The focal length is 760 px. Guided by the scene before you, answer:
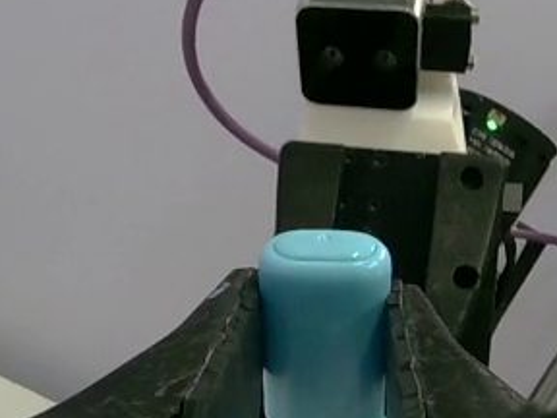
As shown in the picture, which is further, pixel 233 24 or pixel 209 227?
pixel 209 227

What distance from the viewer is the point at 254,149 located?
0.784 meters

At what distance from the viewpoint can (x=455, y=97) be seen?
0.875 ft

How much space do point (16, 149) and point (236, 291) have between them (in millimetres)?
733

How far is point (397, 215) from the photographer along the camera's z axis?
24.5cm

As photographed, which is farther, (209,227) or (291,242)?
(209,227)

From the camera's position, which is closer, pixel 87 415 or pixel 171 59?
pixel 87 415

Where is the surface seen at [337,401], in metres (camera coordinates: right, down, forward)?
(0.011, 0.034, 0.134)

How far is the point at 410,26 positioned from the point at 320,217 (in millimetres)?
68

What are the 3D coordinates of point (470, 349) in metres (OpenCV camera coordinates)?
(0.056, 0.041, 0.218)

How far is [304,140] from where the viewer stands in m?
0.267

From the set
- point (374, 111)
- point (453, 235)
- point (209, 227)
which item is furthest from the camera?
point (209, 227)

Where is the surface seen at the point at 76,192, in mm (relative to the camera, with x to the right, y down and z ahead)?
(-209, -17, 819)

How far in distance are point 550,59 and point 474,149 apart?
18.49 inches

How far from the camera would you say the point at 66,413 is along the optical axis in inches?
3.32

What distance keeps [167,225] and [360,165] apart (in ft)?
1.915

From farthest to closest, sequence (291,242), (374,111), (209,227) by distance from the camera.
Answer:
(209,227)
(374,111)
(291,242)

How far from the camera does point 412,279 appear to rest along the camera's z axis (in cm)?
24.0

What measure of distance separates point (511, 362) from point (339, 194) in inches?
25.39

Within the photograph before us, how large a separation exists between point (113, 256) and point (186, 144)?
146mm

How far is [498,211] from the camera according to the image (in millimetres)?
228

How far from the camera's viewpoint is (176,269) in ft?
2.704

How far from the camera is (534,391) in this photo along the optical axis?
81.4cm
